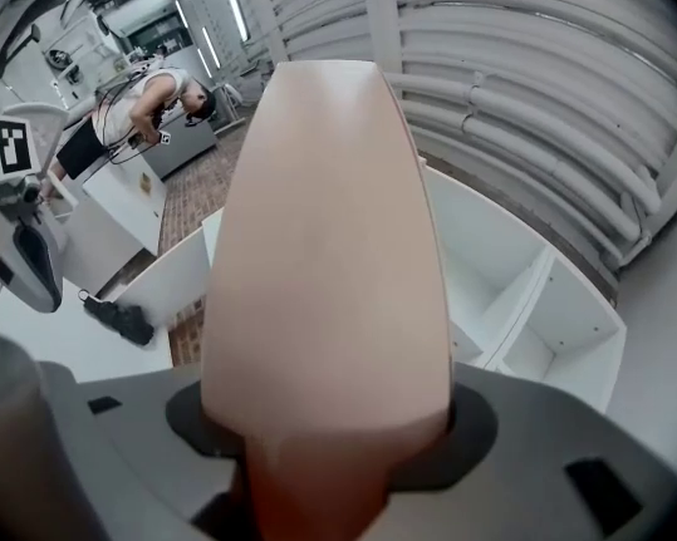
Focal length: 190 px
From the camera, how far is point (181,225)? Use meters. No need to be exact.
approximately 1.1m
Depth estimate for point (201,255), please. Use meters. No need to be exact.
approximately 0.6m
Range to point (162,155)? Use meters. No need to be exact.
approximately 1.4m
